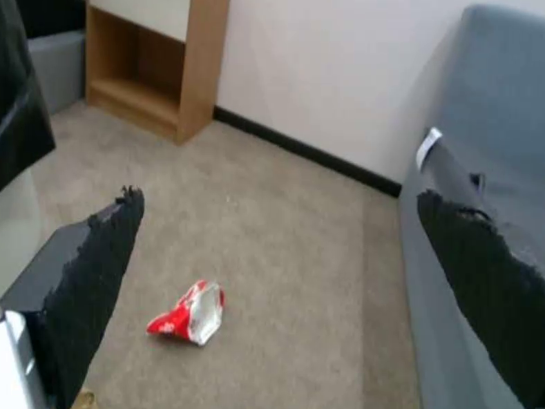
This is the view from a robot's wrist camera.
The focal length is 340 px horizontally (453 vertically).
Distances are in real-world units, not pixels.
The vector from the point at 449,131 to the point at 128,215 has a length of 47.4 inches.
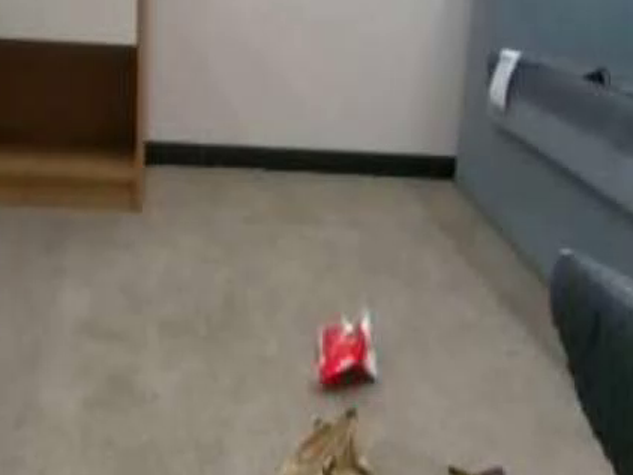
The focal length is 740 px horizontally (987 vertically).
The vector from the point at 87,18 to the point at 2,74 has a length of 15.5 inches.
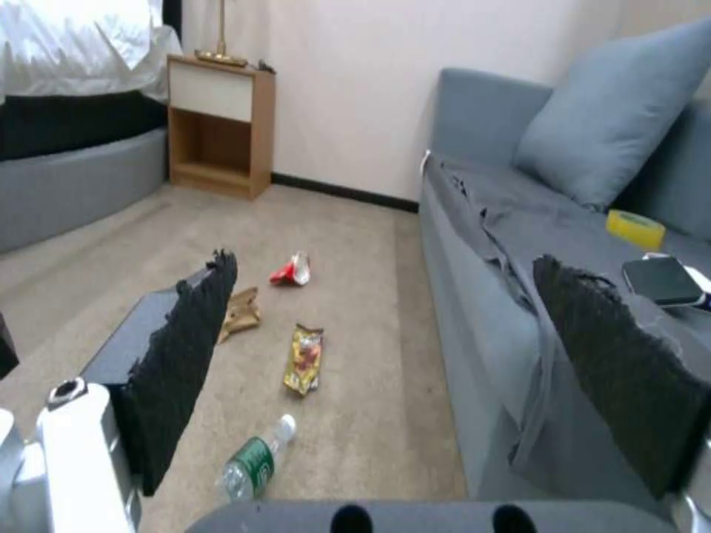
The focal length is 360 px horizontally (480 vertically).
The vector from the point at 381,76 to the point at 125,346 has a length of 75.3 inches.
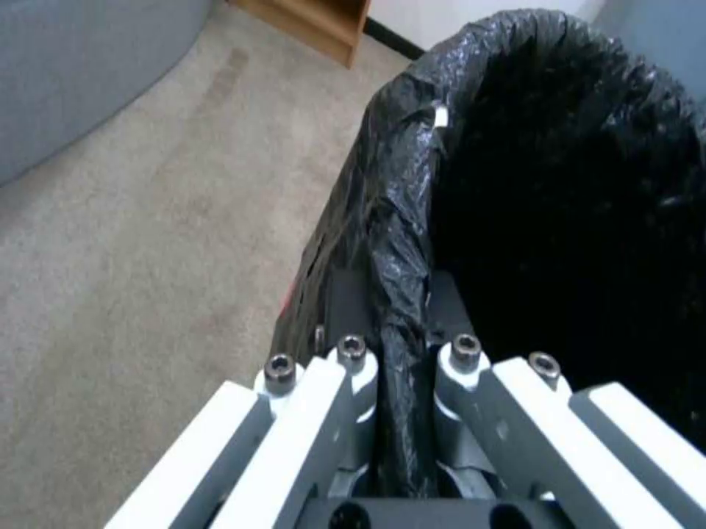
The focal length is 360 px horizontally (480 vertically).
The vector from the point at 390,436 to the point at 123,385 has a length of 17.3 inches.
